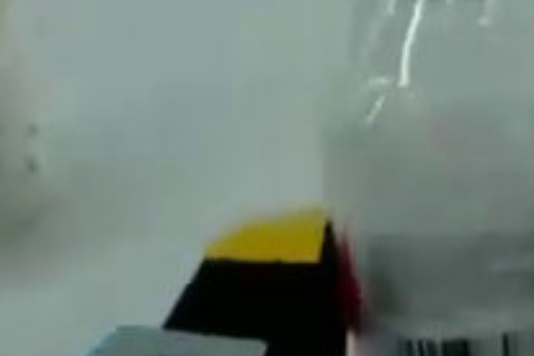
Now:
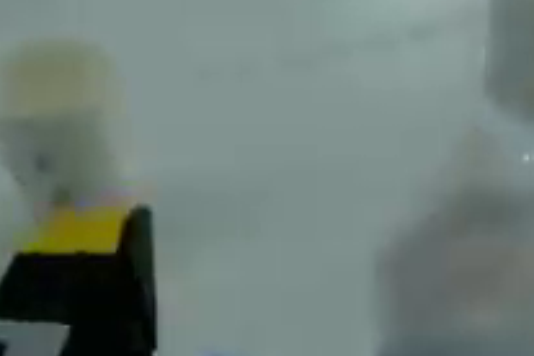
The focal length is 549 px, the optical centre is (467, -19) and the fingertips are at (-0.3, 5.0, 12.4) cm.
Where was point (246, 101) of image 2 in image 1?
[182, 11]
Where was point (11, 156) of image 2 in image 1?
out of view
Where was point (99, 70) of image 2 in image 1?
out of view
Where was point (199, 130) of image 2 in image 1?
[129, 52]
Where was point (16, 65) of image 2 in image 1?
out of view
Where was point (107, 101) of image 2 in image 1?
[9, 55]
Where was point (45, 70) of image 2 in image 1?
out of view
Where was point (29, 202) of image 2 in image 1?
out of view
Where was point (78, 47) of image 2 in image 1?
out of view
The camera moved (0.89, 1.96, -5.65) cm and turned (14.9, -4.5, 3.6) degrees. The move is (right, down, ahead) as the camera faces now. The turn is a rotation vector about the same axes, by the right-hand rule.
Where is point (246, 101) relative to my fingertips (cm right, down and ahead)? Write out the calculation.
In image 1: (182, 11)
Lens distortion: too large to triangulate
Estimated depth ~ 33.8 cm
Right of the camera ~ -14.7 cm
Down from the camera ~ 8.1 cm
Offset = (right, down, depth) - fingertips = (-14.7, 8.1, 33.8) - (-0.3, 5.0, 12.4) = (-14.4, 3.1, 21.4) cm
Would the fingertips close on that exact spot? no
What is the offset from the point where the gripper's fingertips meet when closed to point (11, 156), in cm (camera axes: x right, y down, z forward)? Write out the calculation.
In image 1: out of view, so can't triangulate
Estimated depth ~ 15.7 cm
Right of the camera ~ -18.7 cm
Down from the camera ~ 7.2 cm
Offset = (right, down, depth) - fingertips = (-18.7, 7.2, 15.7) - (-0.3, 5.0, 12.4) = (-18.4, 2.2, 3.3) cm
Would the fingertips close on that exact spot? no
